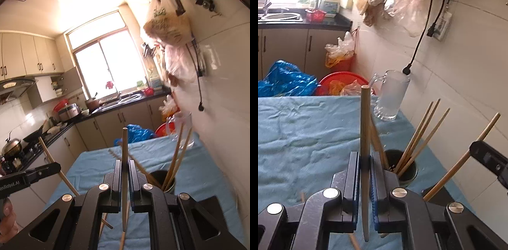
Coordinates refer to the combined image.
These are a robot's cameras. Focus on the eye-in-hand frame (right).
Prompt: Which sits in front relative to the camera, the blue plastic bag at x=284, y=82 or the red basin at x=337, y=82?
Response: the blue plastic bag

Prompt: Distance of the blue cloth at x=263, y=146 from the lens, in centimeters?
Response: approx. 36.6cm

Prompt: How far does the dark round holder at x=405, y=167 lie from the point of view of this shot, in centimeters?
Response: approx. 35.6cm

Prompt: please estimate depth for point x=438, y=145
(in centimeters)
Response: approx. 69.2cm

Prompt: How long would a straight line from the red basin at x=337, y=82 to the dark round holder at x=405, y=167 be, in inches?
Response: approx. 30.0in

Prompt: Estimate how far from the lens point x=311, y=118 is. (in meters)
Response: approx. 0.498m

